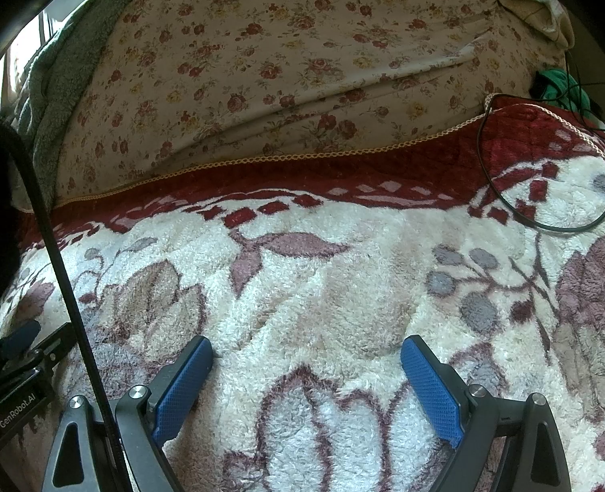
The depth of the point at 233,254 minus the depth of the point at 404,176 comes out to -99mm.
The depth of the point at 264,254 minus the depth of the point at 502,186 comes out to -33mm.
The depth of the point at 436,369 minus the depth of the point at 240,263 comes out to -78mm.
